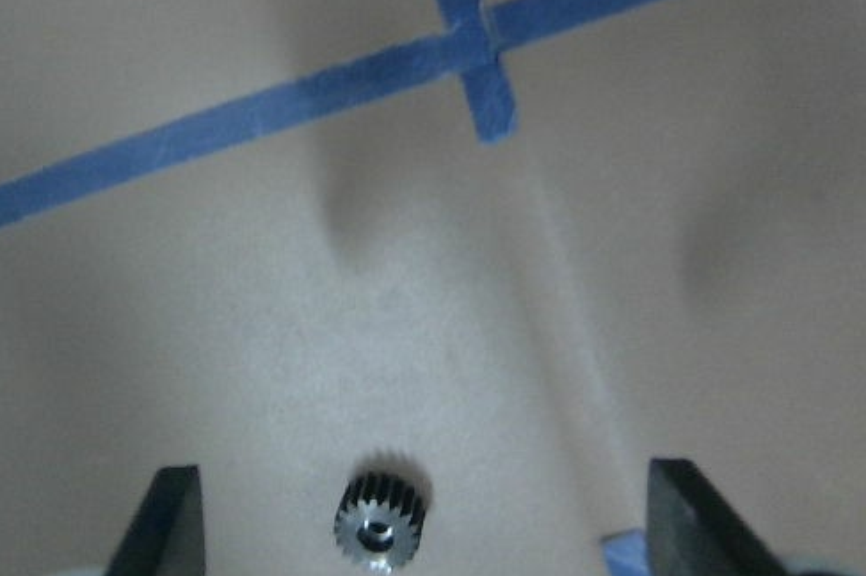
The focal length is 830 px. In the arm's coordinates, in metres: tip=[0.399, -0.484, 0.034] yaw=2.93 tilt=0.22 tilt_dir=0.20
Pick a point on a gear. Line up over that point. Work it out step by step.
Gear: at (381, 512)
Spot straight below the gripper: (442, 396)
Gap right in the image ≈ -0.014 m
Gap up in the image ≈ -0.029 m
Image right, in the arm's axes = (cos(yaw), sin(yaw)) = (cos(2.93), sin(2.93)) = (-0.978, 0.210)
Image up, in the arm's axes = (-sin(yaw), cos(yaw)) = (-0.210, -0.978)
Move = gap right × image right + gap up × image up = -0.014 × (-0.978, 0.210) + (-0.029) × (-0.210, -0.978) = (0.020, 0.025) m
Target = tip + move = (0.399, -0.484) + (0.020, 0.025) = (0.419, -0.459) m
Length of the move = √(0.020² + 0.025²) = 0.032 m
Already lined up (within 0.02 m)? 0.032 ≥ 0.02, so no
